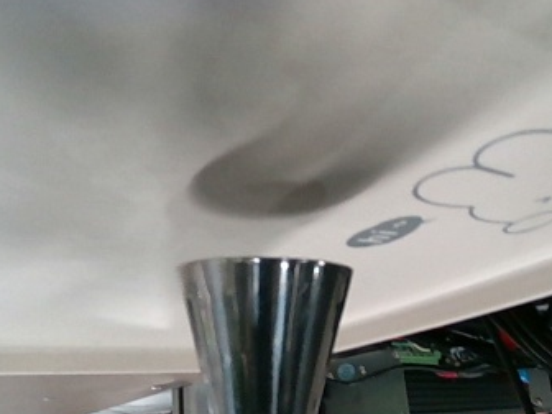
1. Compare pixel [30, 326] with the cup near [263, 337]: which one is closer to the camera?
The cup near [263, 337]
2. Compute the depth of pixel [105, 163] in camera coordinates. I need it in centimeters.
12.9 cm
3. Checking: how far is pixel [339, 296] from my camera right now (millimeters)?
137 mm
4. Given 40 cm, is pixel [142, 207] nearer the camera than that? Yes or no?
Yes
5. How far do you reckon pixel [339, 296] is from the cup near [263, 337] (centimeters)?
2.0 cm
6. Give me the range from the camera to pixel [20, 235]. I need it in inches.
6.4 in
